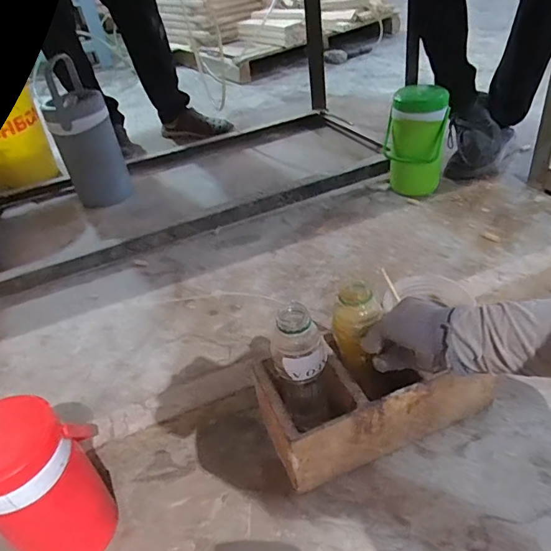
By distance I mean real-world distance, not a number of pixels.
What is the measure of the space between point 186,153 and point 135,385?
3.096 feet

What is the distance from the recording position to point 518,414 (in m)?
0.62

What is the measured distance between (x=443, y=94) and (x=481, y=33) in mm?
1643

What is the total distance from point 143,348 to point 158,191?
612 millimetres

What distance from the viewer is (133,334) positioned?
32.84 inches

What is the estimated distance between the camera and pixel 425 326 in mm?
432

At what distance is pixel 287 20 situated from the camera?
2.09 meters

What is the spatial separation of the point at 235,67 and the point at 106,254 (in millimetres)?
1379

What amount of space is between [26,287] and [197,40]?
174.3 centimetres

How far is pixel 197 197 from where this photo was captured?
4.007 feet

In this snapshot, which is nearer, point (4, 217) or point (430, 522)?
point (430, 522)

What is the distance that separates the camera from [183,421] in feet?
2.02

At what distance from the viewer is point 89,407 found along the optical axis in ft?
2.33

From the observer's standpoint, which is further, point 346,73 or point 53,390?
point 346,73

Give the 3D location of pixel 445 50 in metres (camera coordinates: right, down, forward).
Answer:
(0.418, -0.554, 1.122)

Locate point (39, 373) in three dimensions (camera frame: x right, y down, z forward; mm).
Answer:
(-404, 168, 782)

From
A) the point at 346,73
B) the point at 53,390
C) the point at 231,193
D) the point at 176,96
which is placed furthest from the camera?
the point at 346,73

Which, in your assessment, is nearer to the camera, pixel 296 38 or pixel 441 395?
pixel 441 395

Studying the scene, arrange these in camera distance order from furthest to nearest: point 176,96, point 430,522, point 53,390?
point 176,96 > point 53,390 > point 430,522

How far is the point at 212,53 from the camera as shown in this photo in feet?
7.34

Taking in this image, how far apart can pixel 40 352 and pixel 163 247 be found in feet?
1.13

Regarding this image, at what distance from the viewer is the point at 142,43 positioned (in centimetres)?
139.8

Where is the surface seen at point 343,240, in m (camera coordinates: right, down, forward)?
(0.148, -0.075, 0.995)
